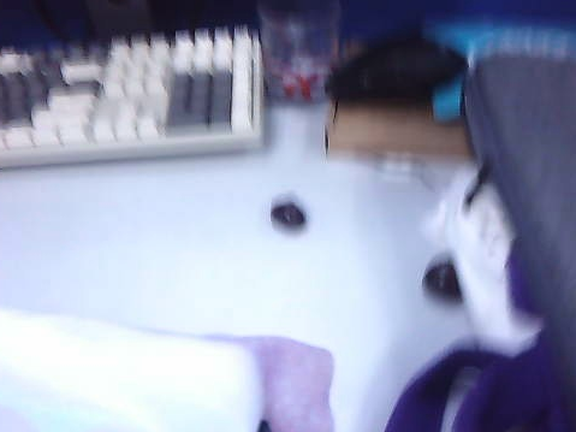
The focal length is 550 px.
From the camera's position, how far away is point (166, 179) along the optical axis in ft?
1.60

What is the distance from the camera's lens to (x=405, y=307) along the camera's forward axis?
367 millimetres

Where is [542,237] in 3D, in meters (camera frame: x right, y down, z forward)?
(0.133, 0.011, 0.284)

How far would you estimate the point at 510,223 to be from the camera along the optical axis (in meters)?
0.31

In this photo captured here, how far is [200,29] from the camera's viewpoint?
24.22 inches

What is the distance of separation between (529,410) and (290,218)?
0.21 metres

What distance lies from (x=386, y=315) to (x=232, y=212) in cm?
15.8

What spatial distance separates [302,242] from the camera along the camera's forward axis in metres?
0.42

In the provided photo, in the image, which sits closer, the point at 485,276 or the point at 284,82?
the point at 485,276

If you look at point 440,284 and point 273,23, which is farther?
point 273,23

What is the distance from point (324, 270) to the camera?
397mm

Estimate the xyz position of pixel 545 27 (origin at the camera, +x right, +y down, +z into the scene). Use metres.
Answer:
(0.262, -0.192, 0.557)

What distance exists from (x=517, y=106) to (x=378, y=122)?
0.503ft

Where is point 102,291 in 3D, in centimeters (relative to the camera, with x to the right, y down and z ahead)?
(-13.3, 5.4, 39.5)

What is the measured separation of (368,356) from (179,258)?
0.16m

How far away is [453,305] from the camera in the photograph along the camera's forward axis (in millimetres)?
365

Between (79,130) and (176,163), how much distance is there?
0.281 ft

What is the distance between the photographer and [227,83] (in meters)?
0.51

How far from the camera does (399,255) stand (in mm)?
403

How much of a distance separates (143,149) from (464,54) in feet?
0.95

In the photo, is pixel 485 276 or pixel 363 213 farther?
pixel 363 213
